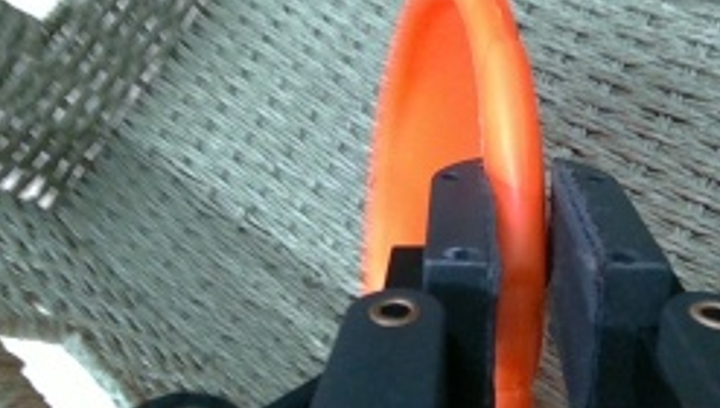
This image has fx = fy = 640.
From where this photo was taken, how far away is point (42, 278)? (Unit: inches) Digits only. 10.6
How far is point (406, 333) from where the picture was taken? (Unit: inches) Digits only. 2.6
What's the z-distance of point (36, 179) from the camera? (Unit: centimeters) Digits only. 35.1
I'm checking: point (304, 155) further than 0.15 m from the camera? Yes
